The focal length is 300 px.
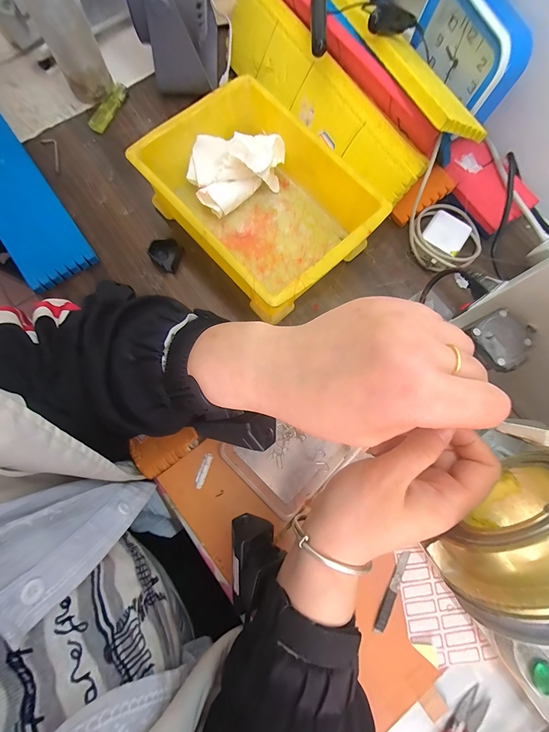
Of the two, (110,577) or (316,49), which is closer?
(110,577)

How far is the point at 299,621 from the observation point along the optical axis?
19.3 centimetres

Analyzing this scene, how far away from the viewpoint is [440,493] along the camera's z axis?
0.605ft

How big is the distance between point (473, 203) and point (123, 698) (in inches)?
22.39

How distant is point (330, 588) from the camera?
18.9 centimetres

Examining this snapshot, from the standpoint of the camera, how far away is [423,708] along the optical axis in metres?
0.28

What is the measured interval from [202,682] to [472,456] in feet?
0.83

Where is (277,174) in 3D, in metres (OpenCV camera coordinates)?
(0.004, -0.257, 0.401)

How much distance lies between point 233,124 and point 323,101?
0.372 feet

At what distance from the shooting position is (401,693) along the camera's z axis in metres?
0.29

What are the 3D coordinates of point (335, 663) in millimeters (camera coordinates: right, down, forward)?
(38, 185, 186)

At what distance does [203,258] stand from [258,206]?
101mm

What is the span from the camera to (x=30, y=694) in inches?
6.48

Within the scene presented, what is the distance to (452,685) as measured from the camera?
291 millimetres

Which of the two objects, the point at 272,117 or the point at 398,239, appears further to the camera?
the point at 398,239

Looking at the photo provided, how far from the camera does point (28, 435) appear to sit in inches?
7.48

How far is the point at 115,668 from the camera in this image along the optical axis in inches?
7.68

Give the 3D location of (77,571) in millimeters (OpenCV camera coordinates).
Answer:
(-134, 139, 203)

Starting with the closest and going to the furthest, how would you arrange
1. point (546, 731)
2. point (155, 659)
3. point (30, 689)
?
point (30, 689), point (155, 659), point (546, 731)

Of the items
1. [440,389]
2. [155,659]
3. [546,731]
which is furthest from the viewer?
[546,731]

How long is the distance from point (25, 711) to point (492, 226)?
1.920 ft

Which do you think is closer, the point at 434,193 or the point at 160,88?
the point at 434,193

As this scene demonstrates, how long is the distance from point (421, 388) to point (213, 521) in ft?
0.90
